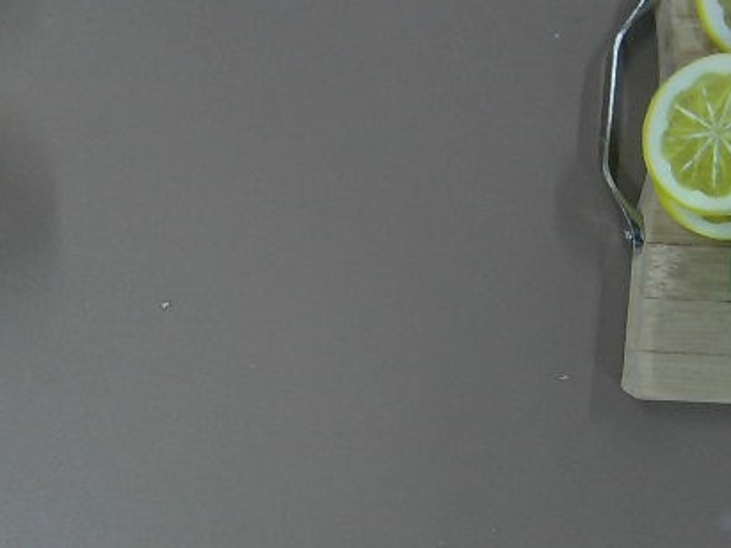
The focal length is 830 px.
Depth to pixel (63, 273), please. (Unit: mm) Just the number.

348

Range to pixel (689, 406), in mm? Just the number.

367

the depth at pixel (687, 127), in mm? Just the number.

325

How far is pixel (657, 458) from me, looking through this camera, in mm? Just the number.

368

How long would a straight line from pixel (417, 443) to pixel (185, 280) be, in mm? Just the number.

123

